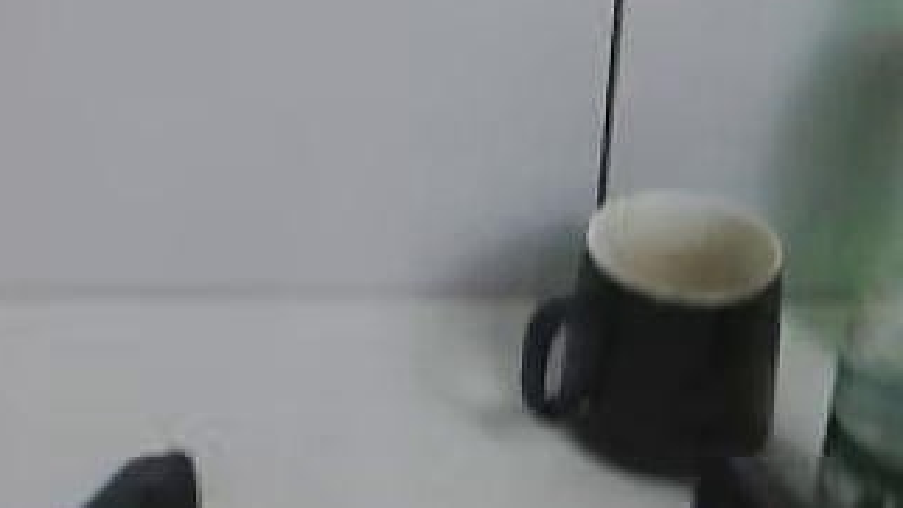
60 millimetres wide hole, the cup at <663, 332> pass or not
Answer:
No
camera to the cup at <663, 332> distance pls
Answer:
545 millimetres from the camera.
